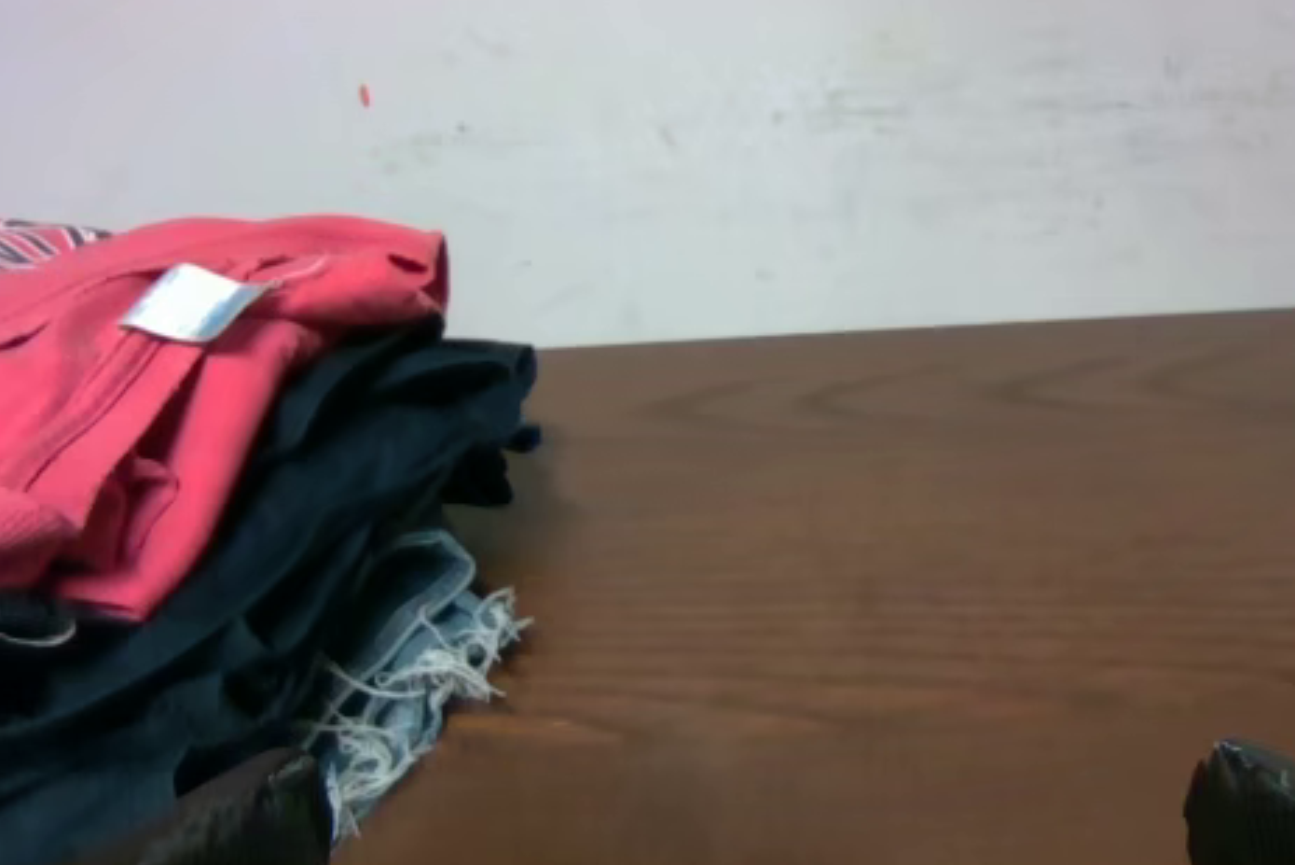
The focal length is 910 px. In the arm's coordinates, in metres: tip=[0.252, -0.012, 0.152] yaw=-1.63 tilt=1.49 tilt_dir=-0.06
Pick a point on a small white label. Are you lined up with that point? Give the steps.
Small white label: at (191, 300)
Where the gripper would land if lowered vertically: below the picture
Gap right in the picture ≈ -0.179 m
Gap up in the picture ≈ 0.205 m
Picture right, in the arm's axes = (cos(yaw), sin(yaw)) = (cos(-1.63), sin(-1.63)) = (-0.059, -0.998)
Picture up, in the arm's axes = (-sin(yaw), cos(yaw)) = (0.998, -0.059)
Move = gap right × picture right + gap up × picture up = -0.179 × (-0.059, -0.998) + 0.205 × (0.998, -0.059) = (0.215, 0.167) m
Target = tip + move = (0.252, -0.012) + (0.215, 0.167) = (0.467, 0.155) m
Distance to move = √(0.215² + 0.167²) = 0.272 m
Lined up (within 0.02 m)? 0.272 ≥ 0.02, so no
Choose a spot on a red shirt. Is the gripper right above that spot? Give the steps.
Red shirt: at (57, 426)
Where the gripper would land if lowered vertically: below the picture
Gap right in the picture ≈ -0.187 m
Gap up in the picture ≈ 0.145 m
Picture right, in the arm's axes = (cos(yaw), sin(yaw)) = (cos(-1.63), sin(-1.63)) = (-0.059, -0.998)
Picture up, in the arm's axes = (-sin(yaw), cos(yaw)) = (0.998, -0.059)
Move = gap right × picture right + gap up × picture up = -0.187 × (-0.059, -0.998) + 0.145 × (0.998, -0.059) = (0.156, 0.178) m
Target = tip + move = (0.252, -0.012) + (0.156, 0.178) = (0.408, 0.166) m
Distance to move = √(0.156² + 0.178²) = 0.237 m
Lined up (within 0.02 m)? 0.237 ≥ 0.02, so no
